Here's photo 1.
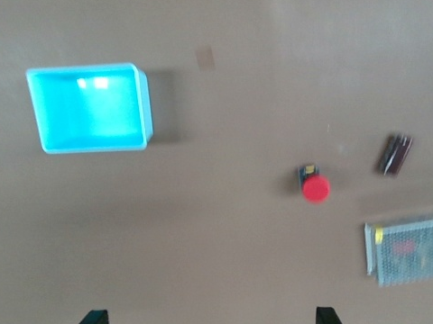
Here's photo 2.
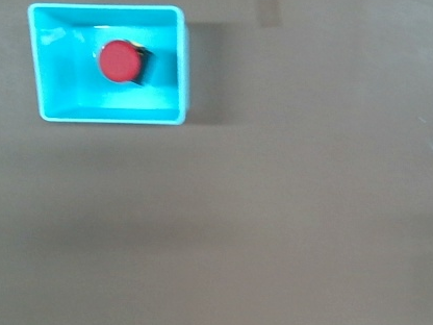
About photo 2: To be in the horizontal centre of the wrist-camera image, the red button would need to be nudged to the right.
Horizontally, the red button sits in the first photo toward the right.
